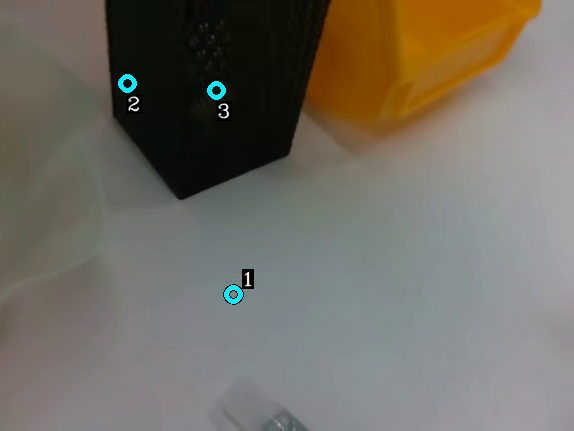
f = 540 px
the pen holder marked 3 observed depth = 9.1 inches
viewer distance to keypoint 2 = 10.6 inches
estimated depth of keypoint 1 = 9.8 inches
